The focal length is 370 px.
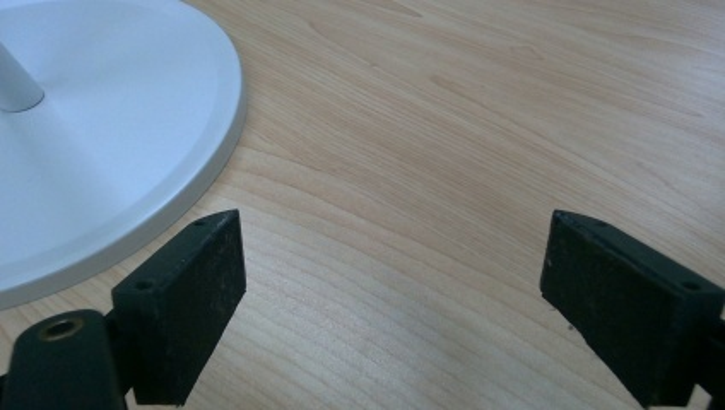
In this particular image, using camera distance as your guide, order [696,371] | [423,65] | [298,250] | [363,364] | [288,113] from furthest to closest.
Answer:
[423,65] → [288,113] → [298,250] → [363,364] → [696,371]

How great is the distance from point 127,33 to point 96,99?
0.055 meters

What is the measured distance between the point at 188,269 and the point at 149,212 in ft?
0.323

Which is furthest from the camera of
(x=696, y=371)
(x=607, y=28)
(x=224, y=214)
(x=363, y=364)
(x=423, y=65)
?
(x=607, y=28)

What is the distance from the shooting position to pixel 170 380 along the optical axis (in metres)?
0.066

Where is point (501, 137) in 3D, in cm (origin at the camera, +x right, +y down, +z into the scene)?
(7.3, -3.5, 19.4)

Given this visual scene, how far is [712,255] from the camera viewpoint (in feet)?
0.527

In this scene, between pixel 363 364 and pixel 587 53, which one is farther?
pixel 587 53

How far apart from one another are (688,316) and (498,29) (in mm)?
233

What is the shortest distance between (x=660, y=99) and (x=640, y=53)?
4.4 cm

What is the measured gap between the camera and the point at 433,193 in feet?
0.569

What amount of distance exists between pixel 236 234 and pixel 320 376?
2.69 inches

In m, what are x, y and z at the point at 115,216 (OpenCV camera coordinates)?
(-0.100, 0.005, 0.151)

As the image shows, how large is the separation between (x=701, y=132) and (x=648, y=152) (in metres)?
0.039

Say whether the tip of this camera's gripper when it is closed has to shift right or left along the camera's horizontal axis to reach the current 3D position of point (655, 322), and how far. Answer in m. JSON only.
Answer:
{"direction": "right", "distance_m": 0.044}

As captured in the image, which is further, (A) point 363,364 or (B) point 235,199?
(B) point 235,199

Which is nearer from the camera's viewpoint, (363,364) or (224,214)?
(224,214)

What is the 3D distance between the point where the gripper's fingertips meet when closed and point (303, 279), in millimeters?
54

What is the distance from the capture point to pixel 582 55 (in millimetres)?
235

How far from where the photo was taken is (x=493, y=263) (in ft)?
0.510

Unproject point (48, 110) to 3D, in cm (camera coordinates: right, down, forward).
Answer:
(-15.3, -4.6, 18.0)

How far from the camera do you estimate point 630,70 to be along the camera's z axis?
0.228 metres

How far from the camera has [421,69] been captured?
0.222 meters

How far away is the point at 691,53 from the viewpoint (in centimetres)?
23.9

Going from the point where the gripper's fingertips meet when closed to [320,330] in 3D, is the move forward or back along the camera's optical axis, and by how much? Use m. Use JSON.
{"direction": "forward", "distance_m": 0.026}

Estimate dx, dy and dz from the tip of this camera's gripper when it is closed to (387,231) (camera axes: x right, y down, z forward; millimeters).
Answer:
(2, 5, 50)

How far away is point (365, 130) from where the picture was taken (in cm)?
19.3
